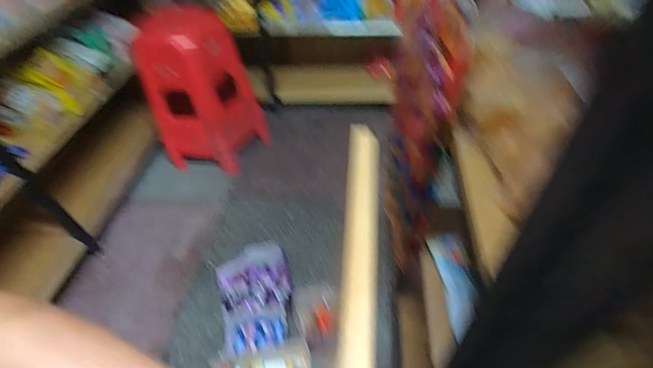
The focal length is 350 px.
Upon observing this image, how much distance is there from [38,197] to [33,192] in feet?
0.103

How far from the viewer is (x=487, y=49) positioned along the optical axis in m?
0.402

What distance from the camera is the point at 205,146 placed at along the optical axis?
4.797 feet

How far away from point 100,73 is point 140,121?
222 mm

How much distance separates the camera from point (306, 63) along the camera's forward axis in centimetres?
172.6

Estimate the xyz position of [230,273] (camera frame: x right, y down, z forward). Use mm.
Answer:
(-324, 301, 1192)

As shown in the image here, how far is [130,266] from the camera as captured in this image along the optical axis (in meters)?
1.373

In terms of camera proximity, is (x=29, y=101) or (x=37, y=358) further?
(x=29, y=101)

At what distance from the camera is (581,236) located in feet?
1.617

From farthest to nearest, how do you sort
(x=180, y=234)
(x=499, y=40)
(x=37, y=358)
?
(x=180, y=234), (x=499, y=40), (x=37, y=358)

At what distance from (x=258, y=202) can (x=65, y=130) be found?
27.17 inches

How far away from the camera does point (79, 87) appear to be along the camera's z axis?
1.165 m

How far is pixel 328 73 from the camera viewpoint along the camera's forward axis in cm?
176.6

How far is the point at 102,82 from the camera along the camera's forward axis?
123.9cm

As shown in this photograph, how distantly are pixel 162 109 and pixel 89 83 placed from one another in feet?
0.816

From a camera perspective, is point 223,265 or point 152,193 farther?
point 152,193

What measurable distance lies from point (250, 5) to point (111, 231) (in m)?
1.066

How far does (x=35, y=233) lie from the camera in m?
1.165

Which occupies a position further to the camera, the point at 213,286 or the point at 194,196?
the point at 194,196

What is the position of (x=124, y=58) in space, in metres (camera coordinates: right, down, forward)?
(-0.725, -0.450, 1.272)

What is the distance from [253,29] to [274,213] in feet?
2.440

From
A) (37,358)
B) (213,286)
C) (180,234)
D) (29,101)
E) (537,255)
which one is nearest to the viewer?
(37,358)

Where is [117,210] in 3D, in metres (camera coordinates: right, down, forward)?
(-0.907, 0.116, 1.538)
